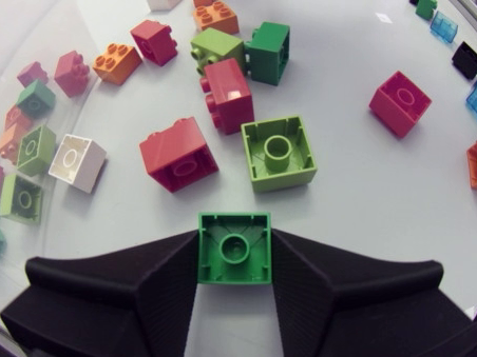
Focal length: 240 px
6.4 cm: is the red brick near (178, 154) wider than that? no
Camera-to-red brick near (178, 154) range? 10.8 cm
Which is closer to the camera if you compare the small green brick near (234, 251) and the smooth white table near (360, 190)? the small green brick
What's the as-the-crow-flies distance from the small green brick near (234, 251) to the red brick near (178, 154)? 5.1 cm
